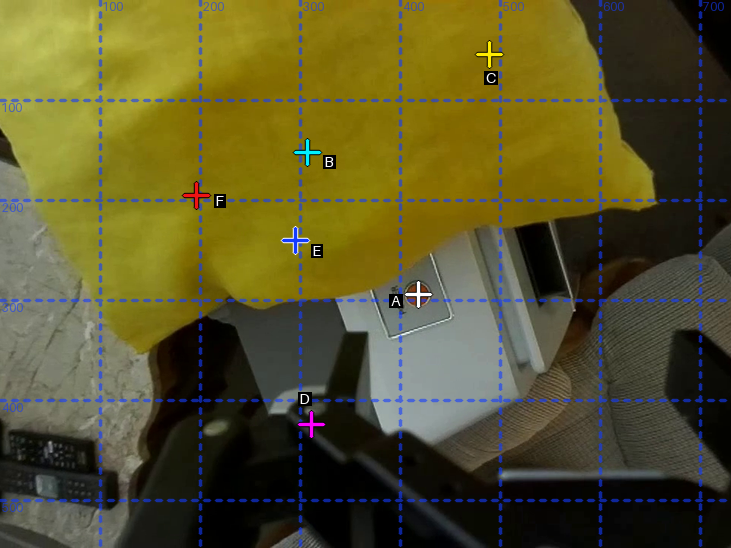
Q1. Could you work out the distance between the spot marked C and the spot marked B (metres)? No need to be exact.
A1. 0.09

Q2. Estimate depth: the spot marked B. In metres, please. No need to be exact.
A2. 0.25

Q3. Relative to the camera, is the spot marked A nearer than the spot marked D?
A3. no

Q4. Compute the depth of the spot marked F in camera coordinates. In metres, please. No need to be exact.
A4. 0.28

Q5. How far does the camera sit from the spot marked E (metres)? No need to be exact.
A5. 0.28

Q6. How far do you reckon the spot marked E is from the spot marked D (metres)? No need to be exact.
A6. 0.18

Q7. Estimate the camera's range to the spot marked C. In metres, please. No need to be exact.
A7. 0.25

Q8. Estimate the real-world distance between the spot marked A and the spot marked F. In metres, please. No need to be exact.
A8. 0.16

